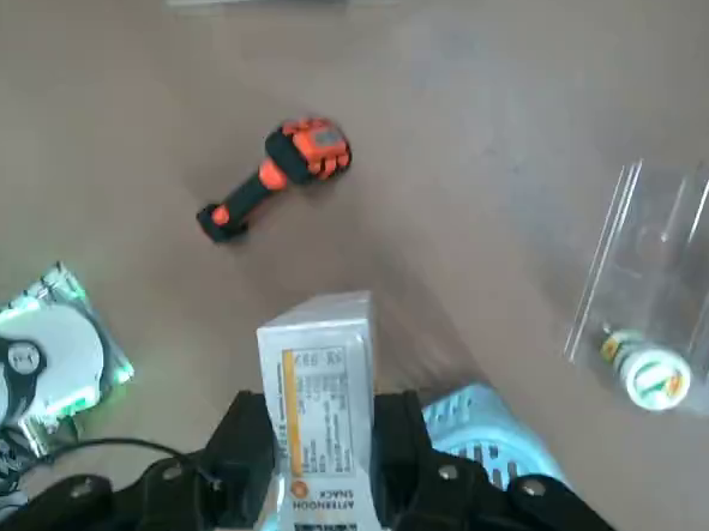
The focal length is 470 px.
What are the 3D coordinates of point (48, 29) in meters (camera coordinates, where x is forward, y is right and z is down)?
(0.635, -0.420, -0.325)

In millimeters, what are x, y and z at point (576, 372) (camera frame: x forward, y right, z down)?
(555, 268, 129)

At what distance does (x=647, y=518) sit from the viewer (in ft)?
1.854

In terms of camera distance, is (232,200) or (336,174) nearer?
(232,200)

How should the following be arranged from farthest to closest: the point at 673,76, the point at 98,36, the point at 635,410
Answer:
the point at 98,36 > the point at 635,410 > the point at 673,76

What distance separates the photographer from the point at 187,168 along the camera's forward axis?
0.623m

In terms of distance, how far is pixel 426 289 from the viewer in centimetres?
57.9

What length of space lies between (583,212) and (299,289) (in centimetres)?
35.8

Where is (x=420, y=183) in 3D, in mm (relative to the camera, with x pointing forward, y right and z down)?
(560, 80, -98)

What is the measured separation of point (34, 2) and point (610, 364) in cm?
86.3

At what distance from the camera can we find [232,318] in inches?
25.37

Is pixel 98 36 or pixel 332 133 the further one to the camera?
pixel 98 36

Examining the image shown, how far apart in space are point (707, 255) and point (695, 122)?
0.476 ft

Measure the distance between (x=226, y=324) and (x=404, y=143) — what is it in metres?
0.344

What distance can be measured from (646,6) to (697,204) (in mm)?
217

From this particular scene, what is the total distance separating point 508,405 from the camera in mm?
580

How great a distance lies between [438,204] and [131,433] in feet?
1.902

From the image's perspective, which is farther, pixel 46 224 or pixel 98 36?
pixel 46 224

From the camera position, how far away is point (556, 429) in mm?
572

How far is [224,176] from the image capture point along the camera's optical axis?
613 millimetres

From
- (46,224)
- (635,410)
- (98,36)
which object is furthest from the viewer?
(46,224)

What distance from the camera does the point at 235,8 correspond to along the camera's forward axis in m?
0.574

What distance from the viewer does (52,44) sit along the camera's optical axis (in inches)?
25.10
